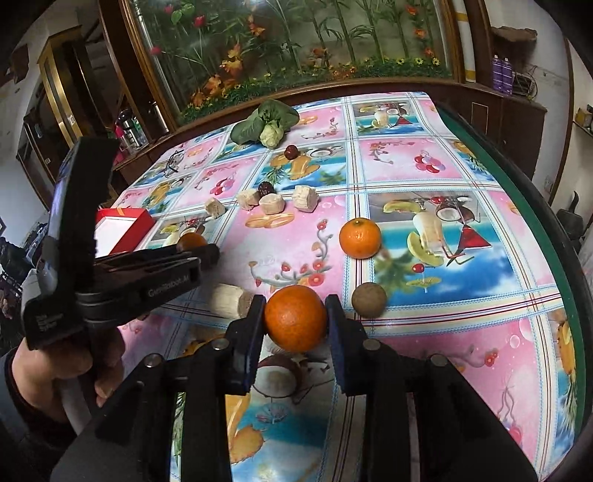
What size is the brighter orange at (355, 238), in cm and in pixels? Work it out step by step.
True size: about 3.0 cm
Edge pixels: (339, 238), (381, 238)
Apparent size = 381 - 339 = 42 px
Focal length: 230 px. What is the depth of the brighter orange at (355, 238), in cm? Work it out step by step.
Distance from the camera = focal length * true size / apparent size = 230 * 3.0 / 42 = 16.4 cm
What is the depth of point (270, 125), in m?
0.354
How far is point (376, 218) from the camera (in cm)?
19.0
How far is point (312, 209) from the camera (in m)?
0.214
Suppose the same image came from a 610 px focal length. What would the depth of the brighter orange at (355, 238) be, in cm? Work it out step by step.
Distance from the camera = focal length * true size / apparent size = 610 * 3.0 / 42 = 43.6 cm
